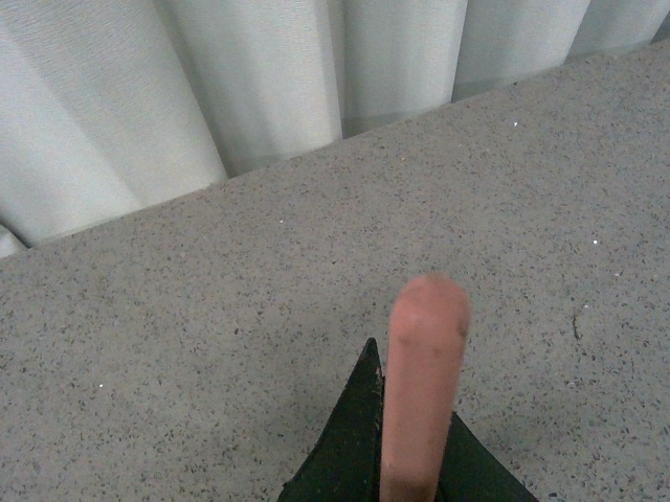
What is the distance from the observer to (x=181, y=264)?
1.005ft

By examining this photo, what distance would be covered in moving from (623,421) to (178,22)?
36.7cm

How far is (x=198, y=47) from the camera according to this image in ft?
0.979

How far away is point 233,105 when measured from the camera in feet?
1.135

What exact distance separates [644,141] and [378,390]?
37.2cm

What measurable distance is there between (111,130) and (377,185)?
0.193m

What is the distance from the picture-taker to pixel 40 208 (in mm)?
328

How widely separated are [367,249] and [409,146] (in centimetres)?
10.8

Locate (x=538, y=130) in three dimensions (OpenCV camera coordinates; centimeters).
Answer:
(17.2, -10.7, 35.1)

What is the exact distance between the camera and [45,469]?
0.239 m

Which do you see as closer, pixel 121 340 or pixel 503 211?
pixel 121 340

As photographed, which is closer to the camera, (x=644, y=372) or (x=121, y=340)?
(x=644, y=372)

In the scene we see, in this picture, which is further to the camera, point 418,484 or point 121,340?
point 121,340

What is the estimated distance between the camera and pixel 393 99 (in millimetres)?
397

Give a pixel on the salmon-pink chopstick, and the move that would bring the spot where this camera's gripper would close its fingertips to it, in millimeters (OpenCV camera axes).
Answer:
(421, 388), offset (4, -5, -45)

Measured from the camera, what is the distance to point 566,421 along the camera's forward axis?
0.755ft

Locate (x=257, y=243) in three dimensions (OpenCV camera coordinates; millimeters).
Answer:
(-58, -10, 311)

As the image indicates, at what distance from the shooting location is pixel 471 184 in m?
0.325
